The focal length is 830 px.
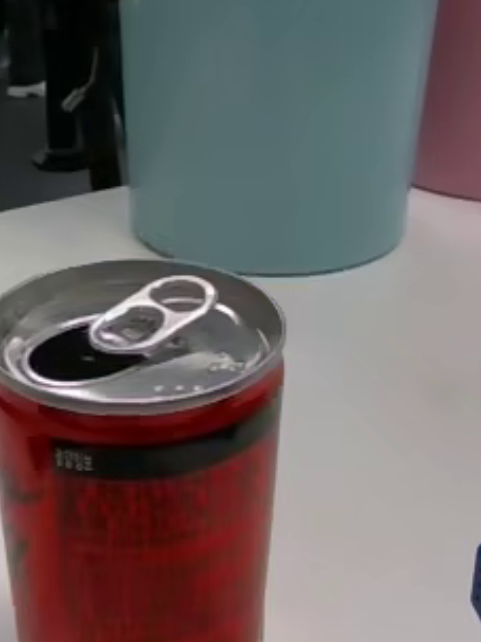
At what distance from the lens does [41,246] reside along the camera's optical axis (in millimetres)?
435

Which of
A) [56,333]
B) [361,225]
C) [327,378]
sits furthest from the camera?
[361,225]

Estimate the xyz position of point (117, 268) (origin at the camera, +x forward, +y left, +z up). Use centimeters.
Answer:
(16.3, 2.4, 1.0)

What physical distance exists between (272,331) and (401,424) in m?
0.168

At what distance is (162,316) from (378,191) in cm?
28.0

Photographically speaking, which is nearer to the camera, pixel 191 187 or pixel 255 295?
pixel 255 295

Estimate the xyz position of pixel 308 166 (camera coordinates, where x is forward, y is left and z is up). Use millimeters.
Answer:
(382, -30, 70)

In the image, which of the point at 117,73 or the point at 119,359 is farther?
the point at 117,73

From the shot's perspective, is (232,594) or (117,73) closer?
(232,594)

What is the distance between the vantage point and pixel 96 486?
127mm

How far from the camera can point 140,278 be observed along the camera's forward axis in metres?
0.160

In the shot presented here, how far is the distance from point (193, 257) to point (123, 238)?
0.176 ft

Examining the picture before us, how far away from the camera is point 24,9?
82.9 cm

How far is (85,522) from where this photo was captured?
13.0cm

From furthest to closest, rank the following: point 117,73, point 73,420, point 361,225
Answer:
point 117,73 > point 361,225 > point 73,420

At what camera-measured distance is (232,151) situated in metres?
0.379

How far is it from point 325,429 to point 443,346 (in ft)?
0.269

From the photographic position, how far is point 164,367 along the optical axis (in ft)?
0.438

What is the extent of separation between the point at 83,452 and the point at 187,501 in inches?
0.74

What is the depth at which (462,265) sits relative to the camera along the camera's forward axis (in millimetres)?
425

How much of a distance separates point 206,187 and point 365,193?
7.6 cm

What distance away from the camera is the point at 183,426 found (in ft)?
0.409

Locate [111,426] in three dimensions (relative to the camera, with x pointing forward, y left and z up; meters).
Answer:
(0.122, 0.019, -0.016)
